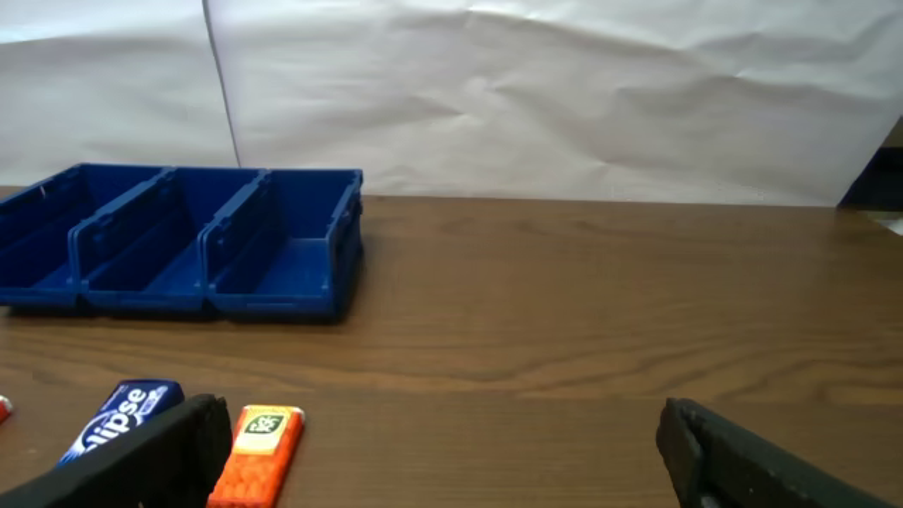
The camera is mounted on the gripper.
Q: What's the approach distance from the fingertips to the blue tray at (x=130, y=239) in centimetres? Just the number.
A: 28.2
Q: Whether the blue pack at (x=143, y=397) is to the gripper's right.
A: No.
Q: Does the blue tray at (x=130, y=239) appear on the left or right relative to the tool tip?
A: left
Q: Robot, how far forward along the gripper's axis is the blue pack at (x=143, y=397) from your fingertips in centimetres? Just the number.
A: 13.4
